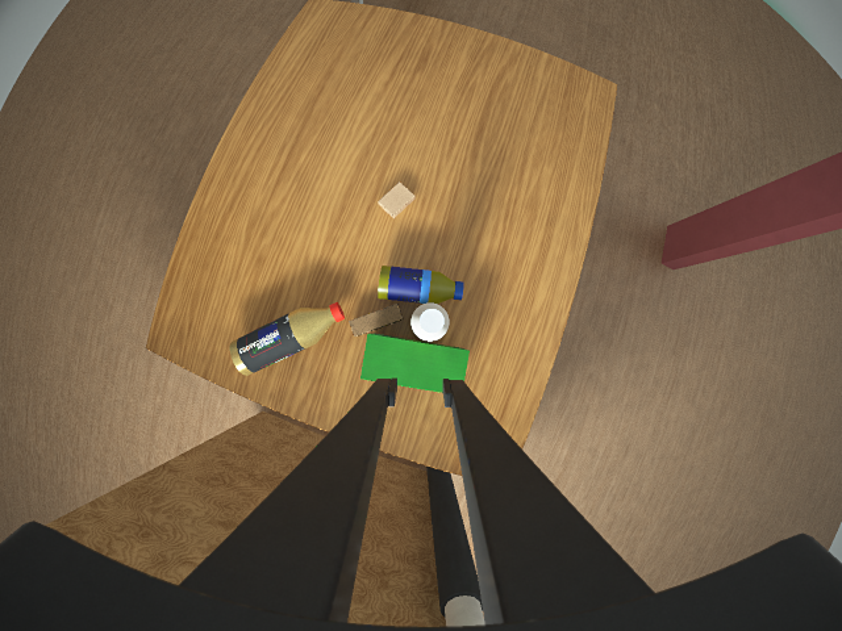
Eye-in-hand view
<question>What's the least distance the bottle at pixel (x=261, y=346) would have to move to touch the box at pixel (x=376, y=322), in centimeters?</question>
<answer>roughly 0.7 centimeters</answer>
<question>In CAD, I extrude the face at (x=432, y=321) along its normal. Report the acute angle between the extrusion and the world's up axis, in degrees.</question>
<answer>roughly 0°</answer>
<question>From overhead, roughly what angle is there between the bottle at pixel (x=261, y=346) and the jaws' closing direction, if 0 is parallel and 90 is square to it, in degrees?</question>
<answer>roughly 25°</answer>
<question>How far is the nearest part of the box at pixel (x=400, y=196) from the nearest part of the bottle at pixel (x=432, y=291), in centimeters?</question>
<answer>roughly 8.8 centimeters</answer>
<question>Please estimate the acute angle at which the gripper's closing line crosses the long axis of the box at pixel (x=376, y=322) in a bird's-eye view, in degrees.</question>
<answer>roughly 21°</answer>
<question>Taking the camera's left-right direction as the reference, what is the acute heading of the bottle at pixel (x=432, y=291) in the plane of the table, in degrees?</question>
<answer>roughly 6°</answer>
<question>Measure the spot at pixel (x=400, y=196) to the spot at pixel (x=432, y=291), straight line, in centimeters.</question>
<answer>roughly 17.7 centimeters</answer>
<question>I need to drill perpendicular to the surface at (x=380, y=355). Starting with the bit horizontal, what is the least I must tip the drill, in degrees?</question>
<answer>roughly 90°</answer>
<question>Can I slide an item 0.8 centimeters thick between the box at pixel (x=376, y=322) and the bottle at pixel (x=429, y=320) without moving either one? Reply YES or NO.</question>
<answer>YES</answer>
